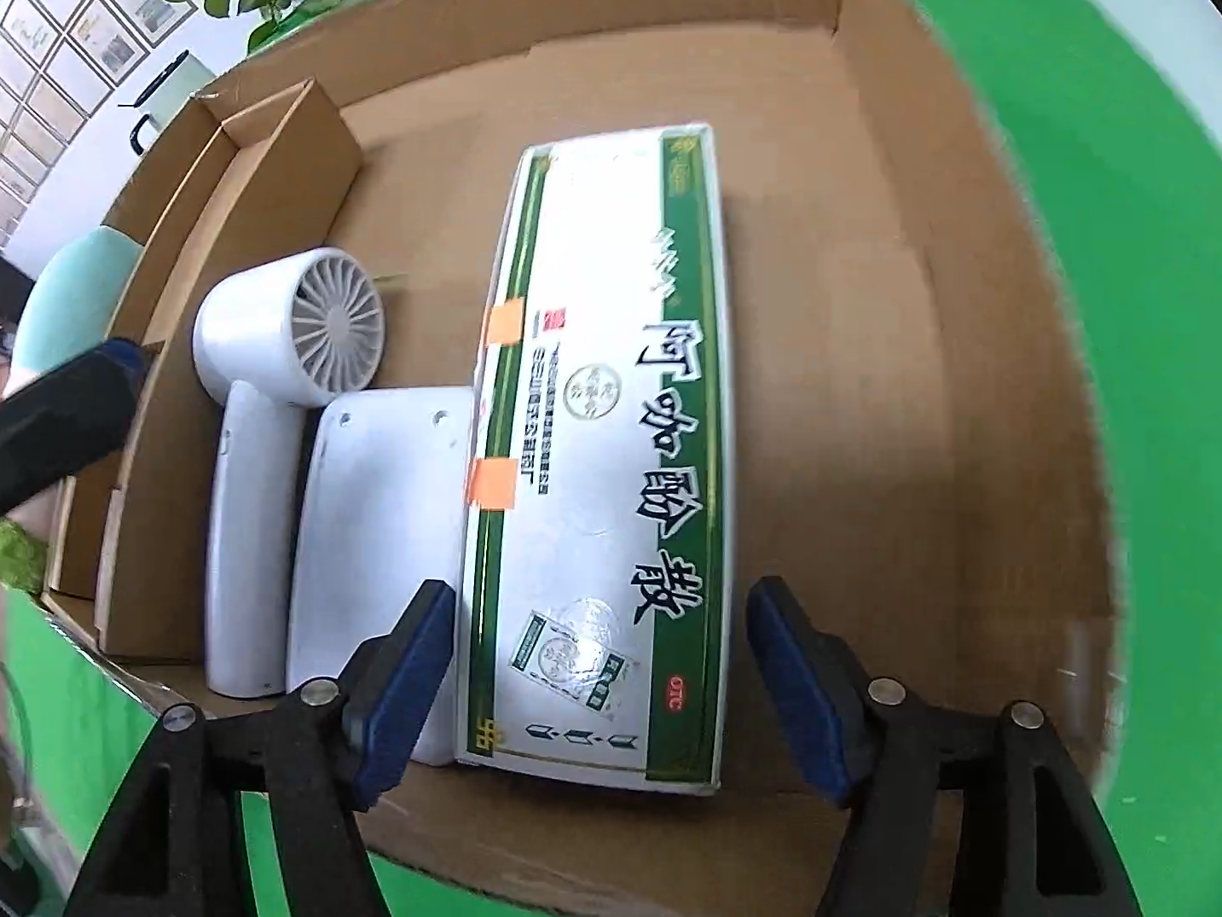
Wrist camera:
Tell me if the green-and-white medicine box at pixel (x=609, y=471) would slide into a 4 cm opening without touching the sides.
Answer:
Nope
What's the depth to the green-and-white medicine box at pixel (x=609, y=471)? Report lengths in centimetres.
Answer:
~12.1 cm
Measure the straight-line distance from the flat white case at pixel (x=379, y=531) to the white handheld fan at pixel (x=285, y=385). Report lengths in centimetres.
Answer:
~5.2 cm
